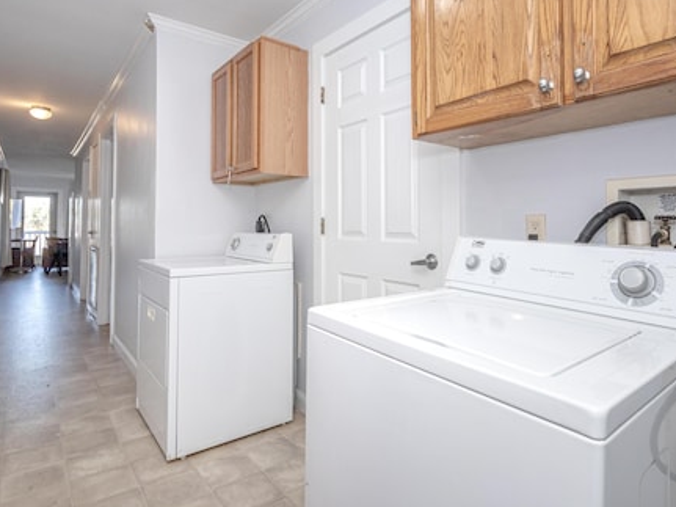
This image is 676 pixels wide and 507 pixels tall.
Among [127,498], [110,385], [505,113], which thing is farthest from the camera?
[110,385]

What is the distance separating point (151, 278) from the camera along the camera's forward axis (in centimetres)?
221

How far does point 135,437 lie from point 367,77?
87.0 inches

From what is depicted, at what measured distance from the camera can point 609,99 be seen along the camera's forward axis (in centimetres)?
98

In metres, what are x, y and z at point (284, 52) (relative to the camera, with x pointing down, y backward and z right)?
(-1.14, -2.34, -0.30)

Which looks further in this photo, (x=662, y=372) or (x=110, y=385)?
(x=110, y=385)

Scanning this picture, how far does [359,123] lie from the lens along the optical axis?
2062 millimetres

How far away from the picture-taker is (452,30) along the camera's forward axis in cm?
123

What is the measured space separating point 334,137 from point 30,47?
2.68 m

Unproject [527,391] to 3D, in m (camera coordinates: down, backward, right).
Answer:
(0.20, -0.59, 0.27)

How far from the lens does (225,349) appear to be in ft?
6.88

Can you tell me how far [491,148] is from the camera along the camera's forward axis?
5.02 feet

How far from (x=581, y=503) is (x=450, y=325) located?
0.42 m

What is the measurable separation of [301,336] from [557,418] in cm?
204

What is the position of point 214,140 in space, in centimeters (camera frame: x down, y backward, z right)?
(-76, -276, -83)

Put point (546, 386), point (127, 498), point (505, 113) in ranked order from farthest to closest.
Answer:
point (127, 498), point (505, 113), point (546, 386)

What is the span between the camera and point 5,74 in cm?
370

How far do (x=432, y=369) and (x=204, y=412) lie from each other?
166 centimetres

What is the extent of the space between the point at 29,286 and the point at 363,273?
790 cm

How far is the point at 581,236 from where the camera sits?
3.87 ft

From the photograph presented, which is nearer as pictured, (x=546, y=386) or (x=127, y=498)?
(x=546, y=386)

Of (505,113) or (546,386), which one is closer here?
(546,386)

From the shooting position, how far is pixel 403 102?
1831 mm
